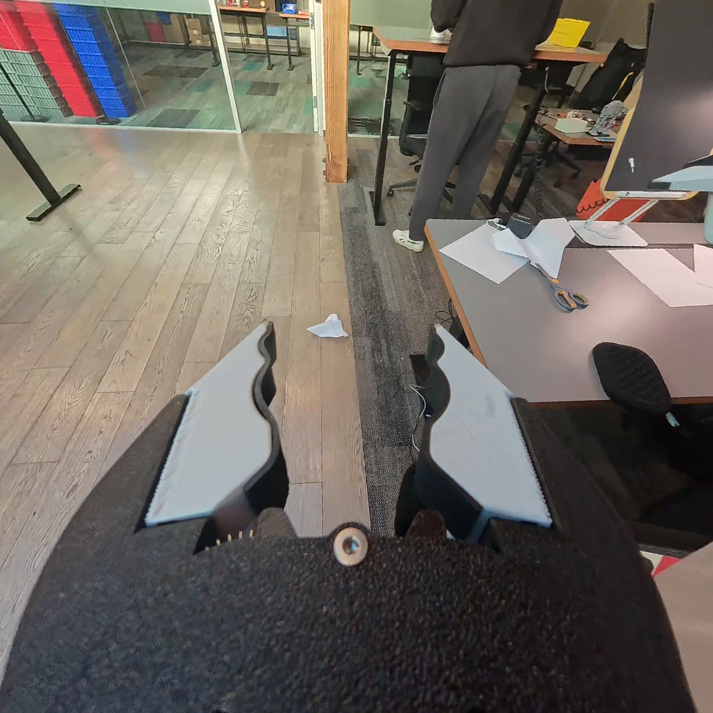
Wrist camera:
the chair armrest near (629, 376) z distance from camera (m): 0.65
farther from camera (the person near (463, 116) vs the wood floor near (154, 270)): wood floor
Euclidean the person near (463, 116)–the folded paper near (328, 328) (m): 1.30
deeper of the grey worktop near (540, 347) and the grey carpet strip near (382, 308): grey carpet strip
